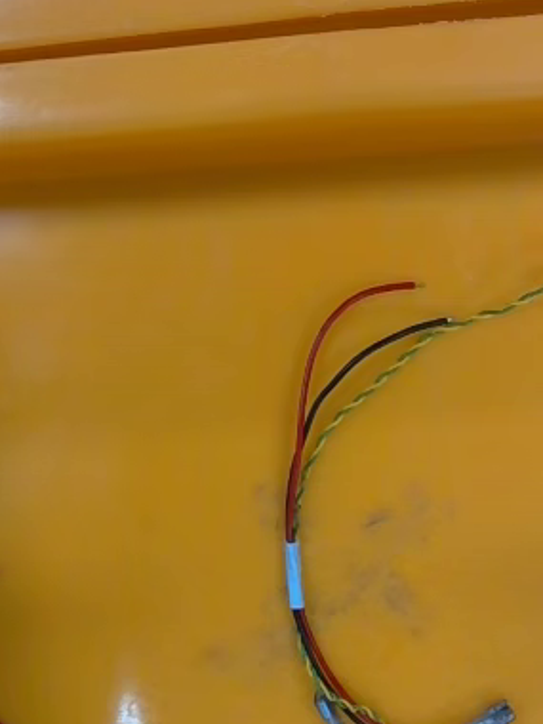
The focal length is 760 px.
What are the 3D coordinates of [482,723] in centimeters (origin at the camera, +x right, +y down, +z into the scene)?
(7.3, 12.4, 24.5)

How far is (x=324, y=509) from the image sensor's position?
235 mm

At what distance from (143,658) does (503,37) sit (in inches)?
8.39

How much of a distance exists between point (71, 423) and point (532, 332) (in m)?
0.142

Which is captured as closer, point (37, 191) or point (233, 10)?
point (233, 10)

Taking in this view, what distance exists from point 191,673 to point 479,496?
11.5 cm

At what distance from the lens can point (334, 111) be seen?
0.151 meters

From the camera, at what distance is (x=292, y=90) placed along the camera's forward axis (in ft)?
0.491

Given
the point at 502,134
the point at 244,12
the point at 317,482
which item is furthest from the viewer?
the point at 317,482

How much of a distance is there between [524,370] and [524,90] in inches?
3.78

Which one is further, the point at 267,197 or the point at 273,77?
the point at 267,197

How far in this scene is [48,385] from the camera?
23.4 cm

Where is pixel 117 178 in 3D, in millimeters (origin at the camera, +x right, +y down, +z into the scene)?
(-43, -51, 219)

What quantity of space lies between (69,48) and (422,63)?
0.222 feet

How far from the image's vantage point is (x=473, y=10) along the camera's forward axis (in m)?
0.145

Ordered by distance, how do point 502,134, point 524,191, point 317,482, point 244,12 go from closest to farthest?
point 244,12, point 502,134, point 524,191, point 317,482

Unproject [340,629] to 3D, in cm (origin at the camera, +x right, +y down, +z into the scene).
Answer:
(2.3, 8.9, 24.4)

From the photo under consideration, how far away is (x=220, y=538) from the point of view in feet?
0.788

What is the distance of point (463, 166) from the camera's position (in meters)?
0.211

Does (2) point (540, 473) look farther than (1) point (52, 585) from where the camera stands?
No

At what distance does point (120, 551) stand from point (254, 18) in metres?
0.165

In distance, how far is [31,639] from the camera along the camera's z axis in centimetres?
25.3

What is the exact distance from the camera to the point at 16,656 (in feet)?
0.838
